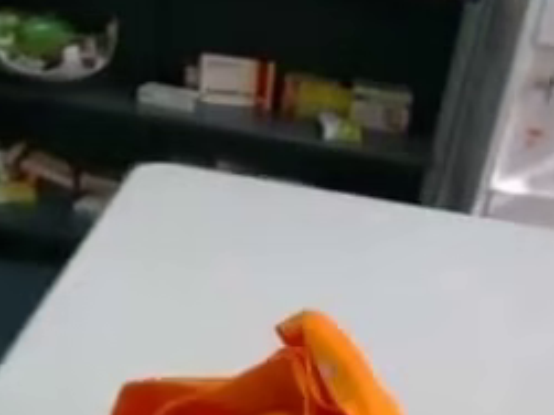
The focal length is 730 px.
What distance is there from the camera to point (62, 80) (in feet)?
5.840

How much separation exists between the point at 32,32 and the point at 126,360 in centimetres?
144.7

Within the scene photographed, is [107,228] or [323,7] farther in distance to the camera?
[323,7]

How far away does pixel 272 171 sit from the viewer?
2.025 m

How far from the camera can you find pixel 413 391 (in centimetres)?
42.0

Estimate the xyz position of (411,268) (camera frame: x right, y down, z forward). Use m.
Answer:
(0.104, 0.047, 0.552)

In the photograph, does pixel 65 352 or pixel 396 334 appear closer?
pixel 65 352

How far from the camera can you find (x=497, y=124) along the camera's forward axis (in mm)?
1544

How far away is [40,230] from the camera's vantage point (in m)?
1.912

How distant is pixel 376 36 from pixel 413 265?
1375mm

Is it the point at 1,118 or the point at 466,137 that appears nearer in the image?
the point at 466,137

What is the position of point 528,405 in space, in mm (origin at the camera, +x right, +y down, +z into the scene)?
(153, 120, 420)

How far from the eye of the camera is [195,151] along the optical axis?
2041 mm

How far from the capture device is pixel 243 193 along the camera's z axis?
2.072 feet

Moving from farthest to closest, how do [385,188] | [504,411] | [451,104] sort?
[385,188] → [451,104] → [504,411]

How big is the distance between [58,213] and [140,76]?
424 millimetres

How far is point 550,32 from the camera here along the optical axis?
56.80 inches

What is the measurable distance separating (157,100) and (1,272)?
62.1cm

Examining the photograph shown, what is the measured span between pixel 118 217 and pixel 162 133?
148.4 centimetres

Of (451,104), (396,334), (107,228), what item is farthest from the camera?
(451,104)

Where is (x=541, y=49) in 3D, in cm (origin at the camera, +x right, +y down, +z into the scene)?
(54.1, -32.0, 147.0)

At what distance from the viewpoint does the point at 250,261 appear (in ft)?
1.754

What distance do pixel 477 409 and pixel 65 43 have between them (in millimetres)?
1493
